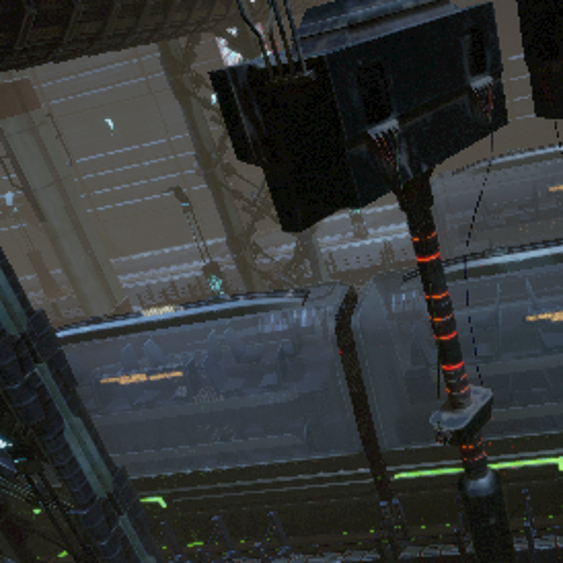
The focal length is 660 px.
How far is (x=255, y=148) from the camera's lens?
5.90 meters

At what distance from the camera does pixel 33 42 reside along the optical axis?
11944mm

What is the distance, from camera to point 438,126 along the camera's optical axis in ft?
20.3

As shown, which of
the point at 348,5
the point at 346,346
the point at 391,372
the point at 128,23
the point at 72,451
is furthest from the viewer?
the point at 128,23

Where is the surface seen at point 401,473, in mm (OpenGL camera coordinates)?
(2372, -3740, -12277)

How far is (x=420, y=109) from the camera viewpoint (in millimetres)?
5974

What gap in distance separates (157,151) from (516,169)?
1933 centimetres

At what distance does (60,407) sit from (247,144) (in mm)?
6498

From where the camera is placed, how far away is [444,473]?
39.5ft

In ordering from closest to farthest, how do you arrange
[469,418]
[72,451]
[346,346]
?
[469,418] < [72,451] < [346,346]

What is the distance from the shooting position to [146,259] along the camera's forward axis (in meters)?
39.2

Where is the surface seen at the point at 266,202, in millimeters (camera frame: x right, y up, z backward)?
(-321, 2557, -22553)

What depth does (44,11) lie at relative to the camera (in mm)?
12261

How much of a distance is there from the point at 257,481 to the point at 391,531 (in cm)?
290

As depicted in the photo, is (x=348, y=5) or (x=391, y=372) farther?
(x=391, y=372)

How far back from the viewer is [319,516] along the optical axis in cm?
1345

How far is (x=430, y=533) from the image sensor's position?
13800 mm

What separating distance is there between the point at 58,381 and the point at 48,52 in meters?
5.86

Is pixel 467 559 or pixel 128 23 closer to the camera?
pixel 467 559

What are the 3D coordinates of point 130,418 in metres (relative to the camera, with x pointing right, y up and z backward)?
(-2.93, -2.83, -13.86)

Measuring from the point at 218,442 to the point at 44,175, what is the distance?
16.2m

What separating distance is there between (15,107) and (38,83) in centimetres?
1423
